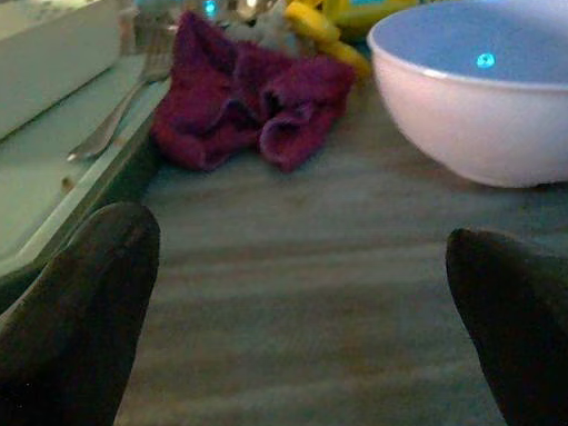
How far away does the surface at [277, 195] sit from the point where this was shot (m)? Maybe 0.218 metres.
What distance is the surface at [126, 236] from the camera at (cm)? 8.2 centimetres or so.
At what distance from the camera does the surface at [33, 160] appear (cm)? Roughly 22.4 centimetres from the viewpoint.
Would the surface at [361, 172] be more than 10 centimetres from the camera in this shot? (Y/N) Y.
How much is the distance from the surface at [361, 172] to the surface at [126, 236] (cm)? Best guess: 16.2 centimetres.
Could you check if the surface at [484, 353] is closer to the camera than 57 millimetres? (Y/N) N.
